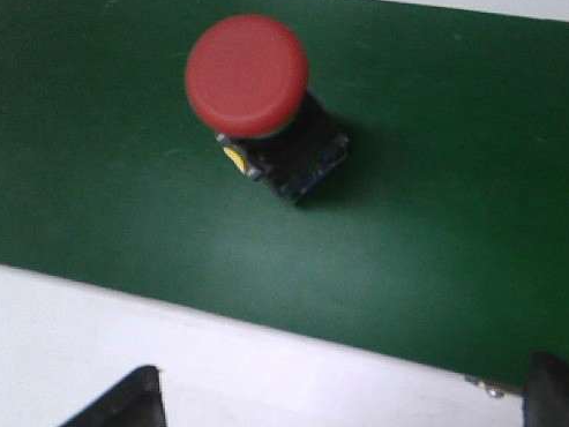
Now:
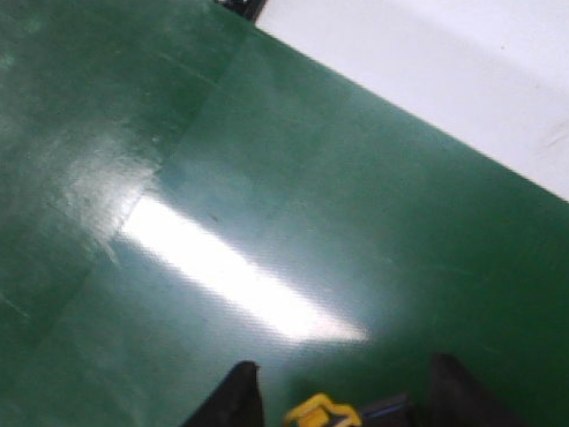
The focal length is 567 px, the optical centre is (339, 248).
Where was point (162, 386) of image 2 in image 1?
[177, 206]
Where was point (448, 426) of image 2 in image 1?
on the gripper
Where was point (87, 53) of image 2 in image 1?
[60, 32]
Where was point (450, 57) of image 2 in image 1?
out of view
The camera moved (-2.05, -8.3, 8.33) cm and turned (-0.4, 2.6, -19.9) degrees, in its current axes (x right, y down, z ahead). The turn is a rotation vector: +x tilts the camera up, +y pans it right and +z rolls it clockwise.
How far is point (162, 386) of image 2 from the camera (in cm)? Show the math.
Match in image 1: (177, 206)
Lens distortion: small
Without the rotation = (177, 206) rotated by (0.4, -2.6, 19.9) degrees = (174, 144)
Disparity in y = 144 − 386 = -242 px
Pixels from centre = 144 − 248 = -104 px
Depth = (focal length × move down − pixels from centre × move ahead) ÷ disparity = (567 × (-8.3) − (-104) × 8.33) ÷ (-242) = (-4706.1 − (-866.32)) ÷ (-242) = -3839.78 ÷ (-242) = 15.9 cm
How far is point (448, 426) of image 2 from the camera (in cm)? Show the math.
Match in image 1: it moves with the camera, so can't triangulate
Depth ≈ 9.8 cm
